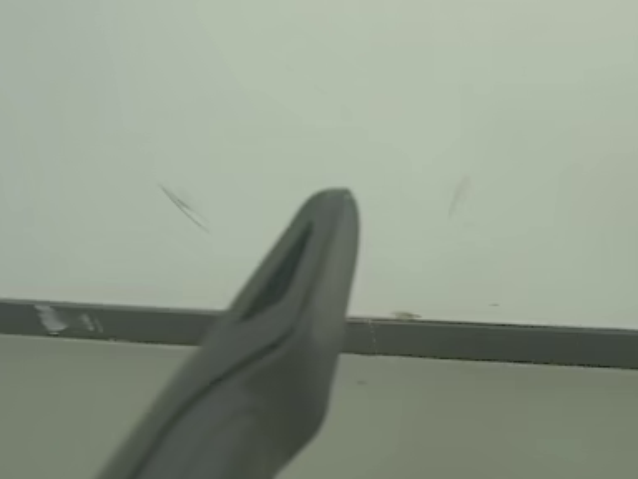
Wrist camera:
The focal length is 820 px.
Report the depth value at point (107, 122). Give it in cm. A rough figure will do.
75 cm
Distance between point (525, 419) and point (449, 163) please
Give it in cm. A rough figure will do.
25 cm
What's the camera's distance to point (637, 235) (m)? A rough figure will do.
0.64 m
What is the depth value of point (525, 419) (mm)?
724 mm
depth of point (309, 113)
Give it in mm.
674 mm
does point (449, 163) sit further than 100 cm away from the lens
no
